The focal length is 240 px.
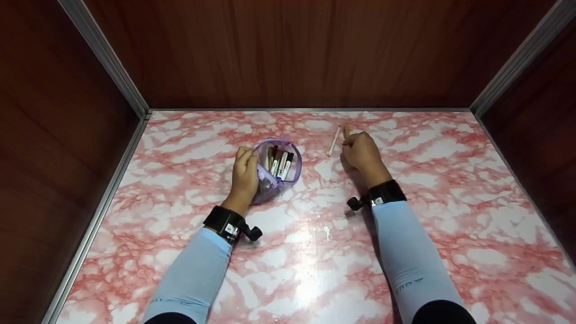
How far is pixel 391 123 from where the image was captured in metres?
0.784

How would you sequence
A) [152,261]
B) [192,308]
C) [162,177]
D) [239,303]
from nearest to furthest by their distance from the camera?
[192,308] → [239,303] → [152,261] → [162,177]

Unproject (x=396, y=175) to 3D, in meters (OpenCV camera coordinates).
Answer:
(0.319, 0.031, 0.668)

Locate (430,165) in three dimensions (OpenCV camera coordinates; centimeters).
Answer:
(42.5, 0.5, 68.6)

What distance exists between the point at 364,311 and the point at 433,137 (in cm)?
55.7

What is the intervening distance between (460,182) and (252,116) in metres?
0.651

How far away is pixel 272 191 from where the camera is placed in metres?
0.593

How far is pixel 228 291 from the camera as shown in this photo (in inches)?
19.96

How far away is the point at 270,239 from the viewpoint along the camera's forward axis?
56.7cm

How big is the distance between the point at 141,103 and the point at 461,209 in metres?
1.026

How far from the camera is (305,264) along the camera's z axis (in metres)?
0.535

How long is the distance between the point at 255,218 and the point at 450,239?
473mm

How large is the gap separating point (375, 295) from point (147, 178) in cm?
64.3

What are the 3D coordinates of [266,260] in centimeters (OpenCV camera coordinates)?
(-4.0, 21.9, 54.0)

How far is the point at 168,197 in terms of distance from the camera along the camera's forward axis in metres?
0.634

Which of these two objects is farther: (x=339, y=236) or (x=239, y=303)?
(x=339, y=236)

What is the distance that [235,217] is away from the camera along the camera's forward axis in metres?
0.530

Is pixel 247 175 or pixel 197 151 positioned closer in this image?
pixel 247 175

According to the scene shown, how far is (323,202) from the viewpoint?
622 mm

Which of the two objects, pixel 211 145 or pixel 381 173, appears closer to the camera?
pixel 381 173

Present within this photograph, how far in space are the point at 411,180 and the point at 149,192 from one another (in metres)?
0.720

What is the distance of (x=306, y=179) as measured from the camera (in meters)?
0.664

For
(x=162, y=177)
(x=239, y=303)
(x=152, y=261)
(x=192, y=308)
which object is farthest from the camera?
(x=162, y=177)
